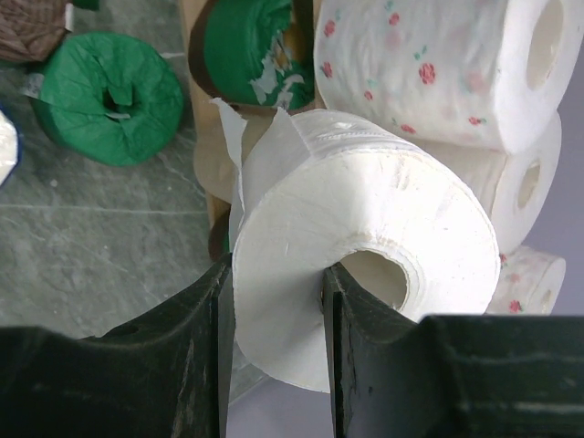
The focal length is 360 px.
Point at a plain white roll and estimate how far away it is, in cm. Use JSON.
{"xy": [338, 187], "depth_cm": 11.8}
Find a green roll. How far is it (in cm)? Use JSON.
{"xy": [108, 100], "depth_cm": 30.7}
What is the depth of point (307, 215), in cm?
12.1
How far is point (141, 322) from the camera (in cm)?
7.5
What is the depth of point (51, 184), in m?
0.393
